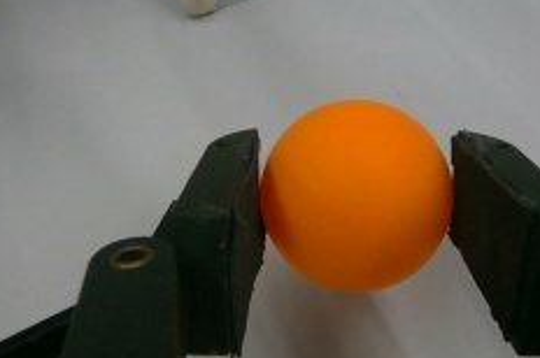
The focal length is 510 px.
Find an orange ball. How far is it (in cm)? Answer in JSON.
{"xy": [354, 177], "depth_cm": 7.6}
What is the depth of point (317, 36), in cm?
18.4
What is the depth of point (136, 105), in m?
0.163
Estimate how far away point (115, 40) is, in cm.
17.7
